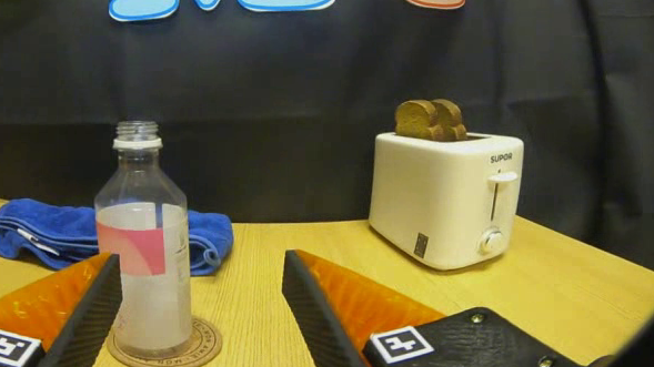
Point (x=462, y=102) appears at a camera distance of 56 cm.
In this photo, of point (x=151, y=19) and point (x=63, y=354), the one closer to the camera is point (x=63, y=354).
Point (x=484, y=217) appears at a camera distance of 36 cm.
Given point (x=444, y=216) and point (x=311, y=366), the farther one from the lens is point (x=444, y=216).
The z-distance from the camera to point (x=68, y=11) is 40 cm.
